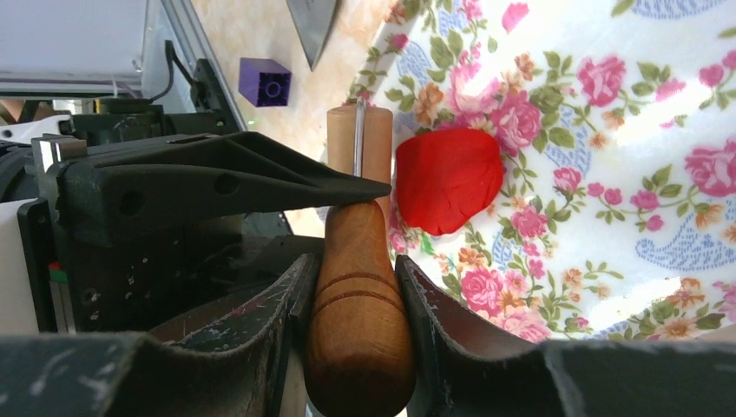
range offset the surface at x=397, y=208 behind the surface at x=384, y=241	12.1 cm.
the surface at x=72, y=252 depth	10.6 cm.
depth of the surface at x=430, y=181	22.2 cm.
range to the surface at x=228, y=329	7.7 cm.
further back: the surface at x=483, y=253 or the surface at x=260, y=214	The surface at x=260, y=214.
